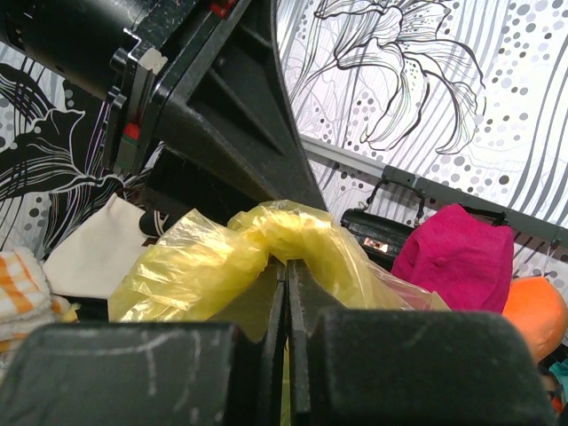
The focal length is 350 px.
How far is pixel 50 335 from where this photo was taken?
0.112 feet

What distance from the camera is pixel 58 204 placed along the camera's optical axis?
2.002 ft

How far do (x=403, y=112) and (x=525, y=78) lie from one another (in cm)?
20.4

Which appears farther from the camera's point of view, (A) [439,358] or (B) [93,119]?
(B) [93,119]

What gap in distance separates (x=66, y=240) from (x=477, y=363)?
680mm

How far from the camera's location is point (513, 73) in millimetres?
582

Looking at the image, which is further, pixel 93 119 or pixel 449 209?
pixel 93 119

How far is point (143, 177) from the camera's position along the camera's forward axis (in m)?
0.723

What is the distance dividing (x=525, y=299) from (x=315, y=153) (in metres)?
0.477

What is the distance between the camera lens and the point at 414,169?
672mm

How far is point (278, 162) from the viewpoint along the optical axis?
0.156 metres

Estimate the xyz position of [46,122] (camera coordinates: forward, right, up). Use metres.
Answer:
(0.543, -0.381, 0.153)

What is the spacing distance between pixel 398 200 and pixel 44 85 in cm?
63.7

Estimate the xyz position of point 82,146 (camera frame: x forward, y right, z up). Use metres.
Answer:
(0.601, -0.358, 0.125)

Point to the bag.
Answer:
(266, 244)

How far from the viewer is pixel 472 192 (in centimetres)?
61.7

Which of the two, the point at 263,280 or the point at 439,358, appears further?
the point at 263,280

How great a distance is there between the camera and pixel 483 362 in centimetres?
3.2
